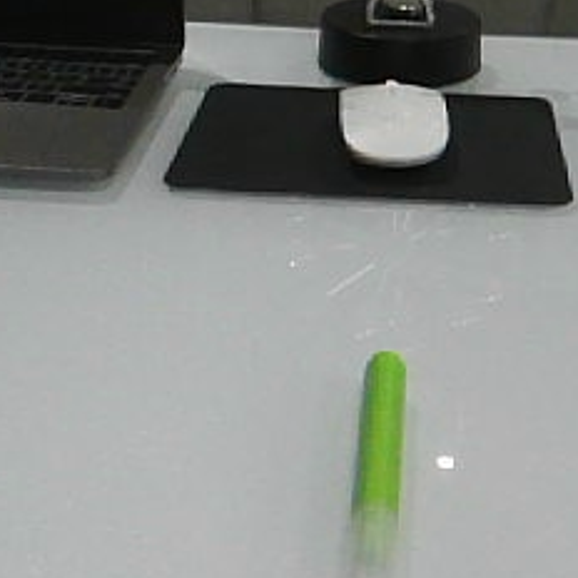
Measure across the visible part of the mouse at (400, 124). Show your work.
Actual size ≈ 5.8 cm
Edges: (340, 124), (449, 124)
Size in the image = 449 - 340 = 109 px
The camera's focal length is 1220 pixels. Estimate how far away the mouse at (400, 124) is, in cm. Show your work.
Distance = focal length * actual size / size in the image = 1220 * 5.8 / 109 = 64.9 cm
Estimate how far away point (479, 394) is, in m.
0.463
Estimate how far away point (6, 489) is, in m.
0.404
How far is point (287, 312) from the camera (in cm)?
51.3
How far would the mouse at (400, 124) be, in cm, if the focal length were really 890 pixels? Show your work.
Distance = focal length * actual size / size in the image = 890 * 5.8 / 109 = 47.4 cm
